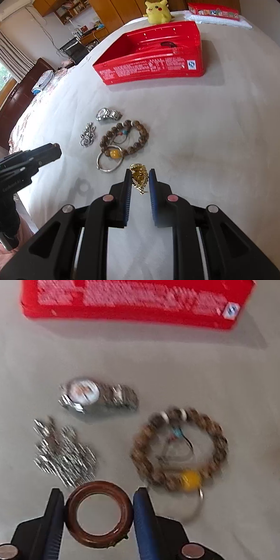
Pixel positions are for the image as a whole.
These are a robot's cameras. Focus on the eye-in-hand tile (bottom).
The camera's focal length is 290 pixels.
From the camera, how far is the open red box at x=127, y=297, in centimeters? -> About 26.8cm.
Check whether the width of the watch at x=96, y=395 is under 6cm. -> Yes.
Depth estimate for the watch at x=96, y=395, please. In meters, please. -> About 0.226m.
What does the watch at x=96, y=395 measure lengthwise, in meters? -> About 0.061m.
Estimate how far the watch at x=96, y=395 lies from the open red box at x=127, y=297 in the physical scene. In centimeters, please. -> About 11.4cm.
